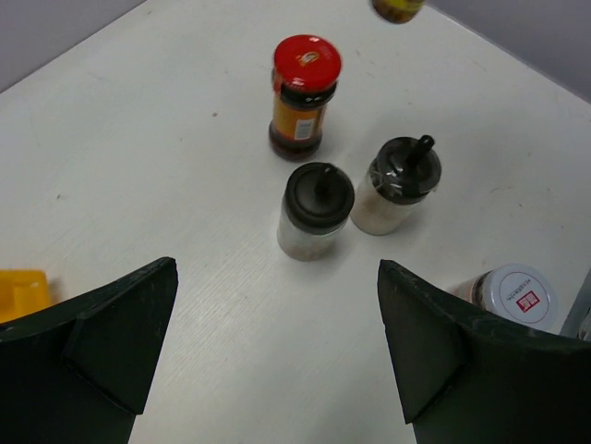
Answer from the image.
The gripper's remaining advance to be level with the red-capped jar seen at (307,62) is 250 millimetres.
With respect to the gripper tips, the lateral displacement of the red-capped jar seen at (307,62) is 21 millimetres right.
